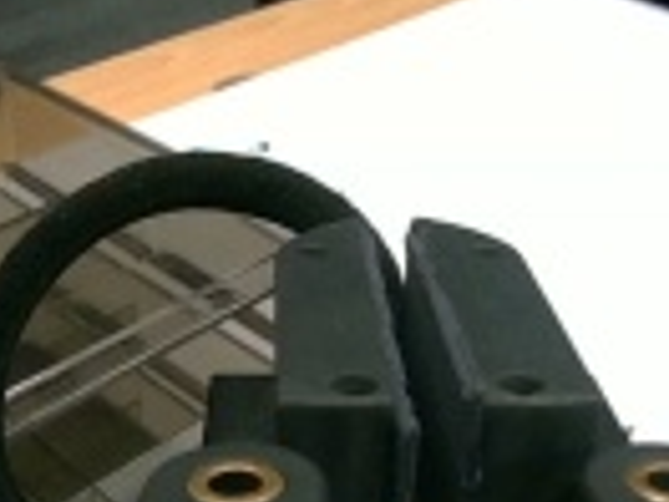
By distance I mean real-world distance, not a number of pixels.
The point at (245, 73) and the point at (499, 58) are 0.141 m apart.
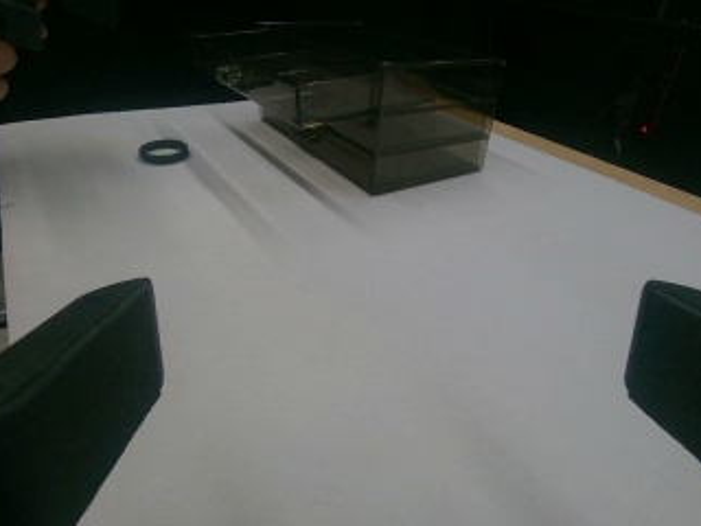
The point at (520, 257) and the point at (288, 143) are 0.276 m apart.
